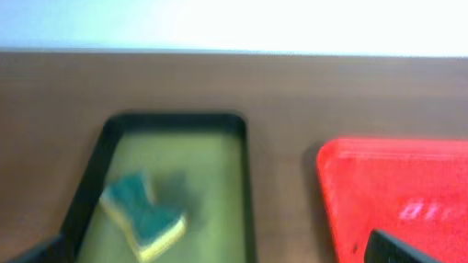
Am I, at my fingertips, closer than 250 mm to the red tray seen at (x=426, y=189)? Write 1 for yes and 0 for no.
0
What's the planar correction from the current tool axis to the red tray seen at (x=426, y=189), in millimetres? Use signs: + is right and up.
[248, -136]
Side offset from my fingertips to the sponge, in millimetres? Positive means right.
-68
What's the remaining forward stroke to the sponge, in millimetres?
159
